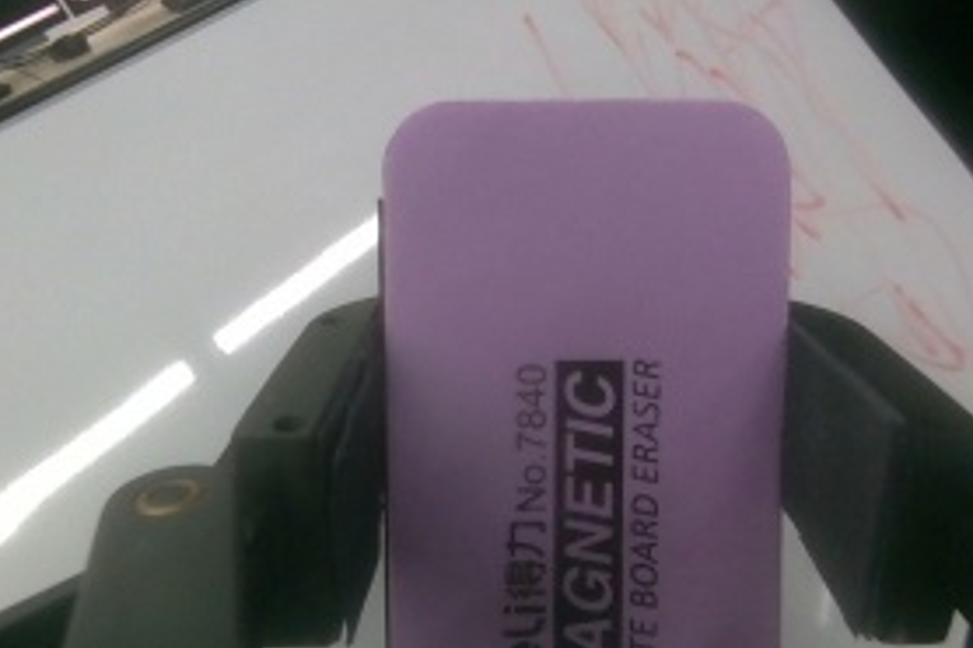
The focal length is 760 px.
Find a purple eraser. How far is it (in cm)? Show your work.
Pixel: (582, 299)
Opposite edges: (390, 415), (778, 415)
Size in the image = 778 - 390 = 388 px
Physical size ≈ 4.5 cm
Distance = focal length * physical size / size in the image = 760 * 4.5 / 388 = 8.8 cm
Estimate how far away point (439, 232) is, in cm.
8.7
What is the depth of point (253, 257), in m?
0.158
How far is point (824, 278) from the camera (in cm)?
19.1
